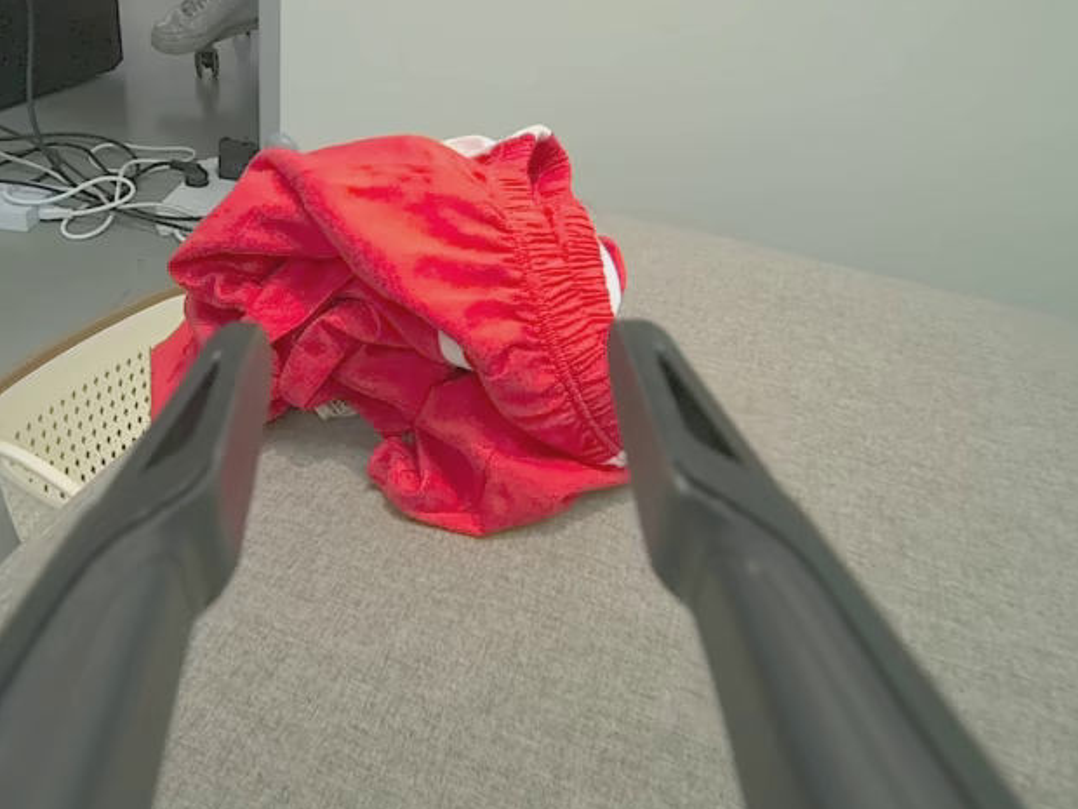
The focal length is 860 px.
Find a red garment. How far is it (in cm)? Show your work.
Position in the image: (383, 244)
Edge pixels: (378, 139), (397, 507)
Size in the image = √((397 − 378)² + (507 − 139)²) = 368 px
Physical size ≈ 12.8 cm
Distance from the camera = focal length × physical size ÷ size in the image = 860 × 12.8 ÷ 368 = 29.9 cm
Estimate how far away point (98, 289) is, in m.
1.095
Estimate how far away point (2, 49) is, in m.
1.543
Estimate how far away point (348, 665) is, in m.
0.241
